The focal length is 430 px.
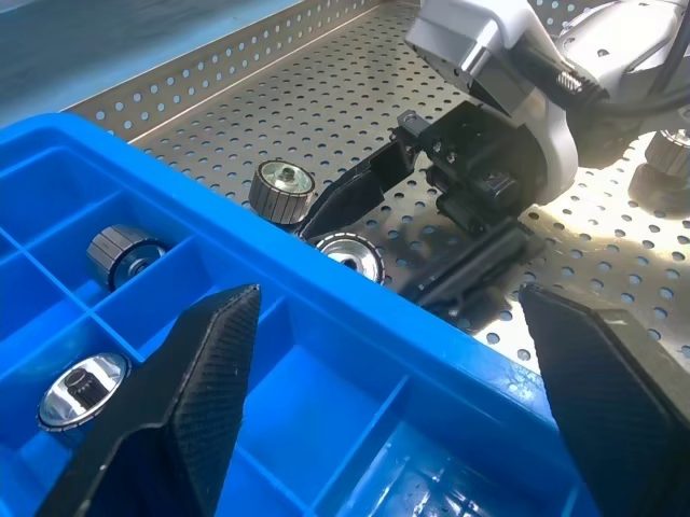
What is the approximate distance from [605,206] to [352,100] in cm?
20.5

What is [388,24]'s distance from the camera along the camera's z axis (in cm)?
45.1

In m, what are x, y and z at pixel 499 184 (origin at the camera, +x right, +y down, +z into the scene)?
(0.065, -0.033, 0.178)

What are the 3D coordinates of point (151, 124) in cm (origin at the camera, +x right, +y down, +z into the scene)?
(-15.5, -11.1, 33.0)

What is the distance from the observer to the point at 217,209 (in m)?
0.174

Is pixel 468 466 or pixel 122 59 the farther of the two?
pixel 122 59

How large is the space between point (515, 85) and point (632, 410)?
126 mm

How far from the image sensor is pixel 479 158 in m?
0.176

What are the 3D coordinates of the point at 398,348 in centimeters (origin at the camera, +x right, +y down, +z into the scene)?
(1.7, 2.8, 13.7)

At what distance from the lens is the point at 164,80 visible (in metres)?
0.328

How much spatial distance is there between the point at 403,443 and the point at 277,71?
35.0cm

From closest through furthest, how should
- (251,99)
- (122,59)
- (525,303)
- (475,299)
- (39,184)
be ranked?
(525,303)
(475,299)
(39,184)
(251,99)
(122,59)

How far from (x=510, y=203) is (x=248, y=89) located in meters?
0.275

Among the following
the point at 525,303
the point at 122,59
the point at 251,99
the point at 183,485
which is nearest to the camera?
the point at 183,485

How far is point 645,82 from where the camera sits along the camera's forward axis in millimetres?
178

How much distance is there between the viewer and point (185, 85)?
343mm

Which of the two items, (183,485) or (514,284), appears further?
(514,284)

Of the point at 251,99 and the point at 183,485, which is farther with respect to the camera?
the point at 251,99

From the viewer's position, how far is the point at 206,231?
0.176 metres

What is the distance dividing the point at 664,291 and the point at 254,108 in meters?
0.309

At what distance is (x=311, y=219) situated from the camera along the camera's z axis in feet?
0.731

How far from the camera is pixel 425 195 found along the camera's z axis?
0.860ft

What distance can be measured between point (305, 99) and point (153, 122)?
12.3 cm
